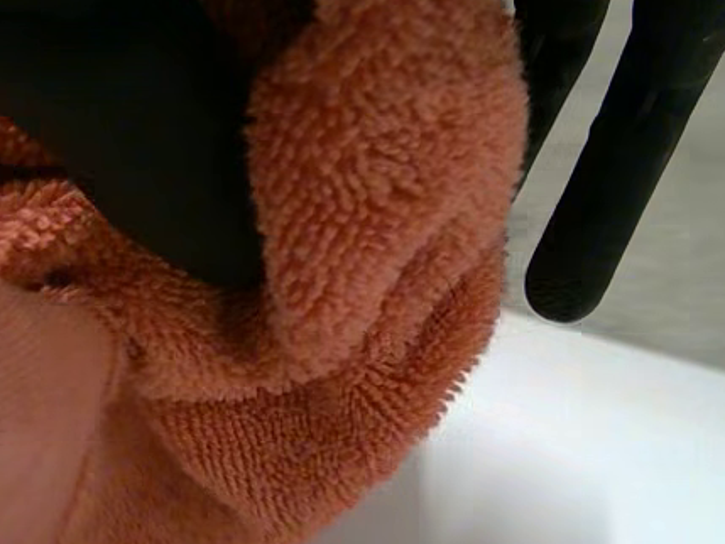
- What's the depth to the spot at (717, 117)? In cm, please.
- about 49.3 centimetres
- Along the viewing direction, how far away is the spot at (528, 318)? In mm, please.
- about 536 millimetres
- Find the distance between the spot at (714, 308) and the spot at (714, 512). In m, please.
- about 0.291 metres
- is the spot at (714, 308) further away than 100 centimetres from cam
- no
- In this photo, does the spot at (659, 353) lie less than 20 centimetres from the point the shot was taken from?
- no
